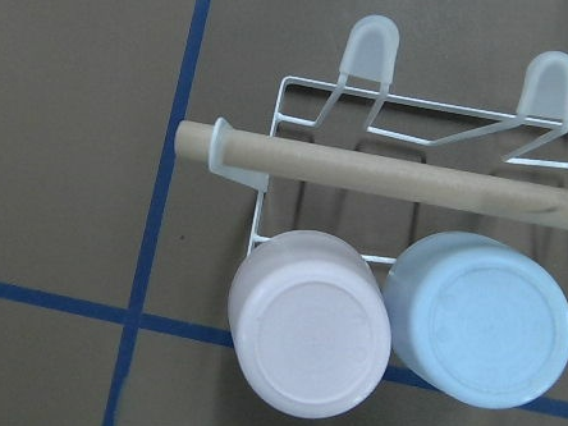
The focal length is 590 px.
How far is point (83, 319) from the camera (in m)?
0.381
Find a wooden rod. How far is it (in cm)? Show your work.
Position in the image: (398, 179)
Edges: (461, 208), (467, 172)
Apparent span = √((467 - 461)² + (208 - 172)²) = 36 px
True span ≈ 1.3 cm
Depth = focal length × true span / apparent span = 590 × 1.3 / 36 = 21.3 cm
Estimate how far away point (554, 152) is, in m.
0.371
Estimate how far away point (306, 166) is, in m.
0.209
